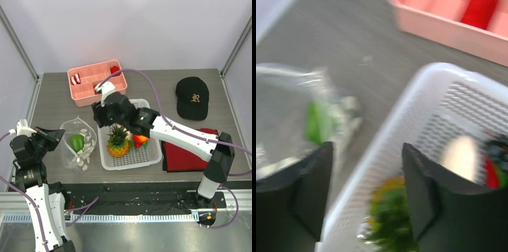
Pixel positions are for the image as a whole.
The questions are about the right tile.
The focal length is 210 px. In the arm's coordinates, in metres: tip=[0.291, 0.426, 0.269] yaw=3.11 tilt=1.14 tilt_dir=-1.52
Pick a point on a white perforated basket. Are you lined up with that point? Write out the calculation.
White perforated basket: at (424, 75)
Where the gripper would land if lowered straight down: (391, 166)
Gap right in the picture ≈ 0.057 m
Gap up in the picture ≈ 0.128 m
Picture right, in the arm's axes = (cos(yaw), sin(yaw)) = (cos(3.11), sin(3.11)) = (-1.000, 0.032)
Picture up, in the arm's axes = (-sin(yaw), cos(yaw)) = (-0.032, -1.000)
Move = gap right × picture right + gap up × picture up = 0.057 × (-1.000, 0.032) + 0.128 × (-0.032, -1.000) = (-0.061, -0.126) m
Goal = tip + move = (0.291, 0.426) + (-0.061, -0.126) = (0.230, 0.300) m
Length of the move = √((-0.061)² + (-0.126)²) = 0.140 m
Lined up (within 0.02 m)? 0.140 ≥ 0.02, so no
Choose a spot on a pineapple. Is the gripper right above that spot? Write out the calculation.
Pineapple: at (392, 210)
Where the gripper would land if lowered straight down: (391, 166)
Gap right in the picture ≈ 0.006 m
Gap up in the picture ≈ -0.062 m
Picture right, in the arm's axes = (cos(yaw), sin(yaw)) = (cos(3.11), sin(3.11)) = (-1.000, 0.032)
Picture up, in the arm's axes = (-sin(yaw), cos(yaw)) = (-0.032, -1.000)
Move = gap right × picture right + gap up × picture up = 0.006 × (-1.000, 0.032) + (-0.062) × (-0.032, -1.000) = (-0.004, 0.062) m
Goal = tip + move = (0.291, 0.426) + (-0.004, 0.062) = (0.287, 0.488) m
Length of the move = √((-0.004)² + 0.062²) = 0.062 m
Lined up (within 0.02 m)? 0.062 ≥ 0.02, so no
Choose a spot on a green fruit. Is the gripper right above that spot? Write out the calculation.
Green fruit: at (314, 124)
Where the gripper would land if lowered straight down: (391, 166)
Gap right in the picture ≈ -0.129 m
Gap up in the picture ≈ 0.070 m
Picture right, in the arm's axes = (cos(yaw), sin(yaw)) = (cos(3.11), sin(3.11)) = (-1.000, 0.032)
Picture up, in the arm's axes = (-sin(yaw), cos(yaw)) = (-0.032, -1.000)
Move = gap right × picture right + gap up × picture up = -0.129 × (-1.000, 0.032) + 0.070 × (-0.032, -1.000) = (0.127, -0.074) m
Goal = tip + move = (0.291, 0.426) + (0.127, -0.074) = (0.418, 0.352) m
Length of the move = √(0.127² + (-0.074)²) = 0.147 m
Lined up (within 0.02 m)? 0.147 ≥ 0.02, so no
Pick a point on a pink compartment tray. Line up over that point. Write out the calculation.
Pink compartment tray: at (457, 31)
Where the gripper would land if lowered straight down: (391, 166)
Gap right in the picture ≈ 0.119 m
Gap up in the picture ≈ 0.223 m
Picture right, in the arm's axes = (cos(yaw), sin(yaw)) = (cos(3.11), sin(3.11)) = (-1.000, 0.032)
Picture up, in the arm's axes = (-sin(yaw), cos(yaw)) = (-0.032, -1.000)
Move = gap right × picture right + gap up × picture up = 0.119 × (-1.000, 0.032) + 0.223 × (-0.032, -1.000) = (-0.126, -0.219) m
Goal = tip + move = (0.291, 0.426) + (-0.126, -0.219) = (0.165, 0.207) m
Length of the move = √((-0.126)² + (-0.219)²) = 0.253 m
Lined up before moving (within 0.02 m)? 0.253 ≥ 0.02, so no
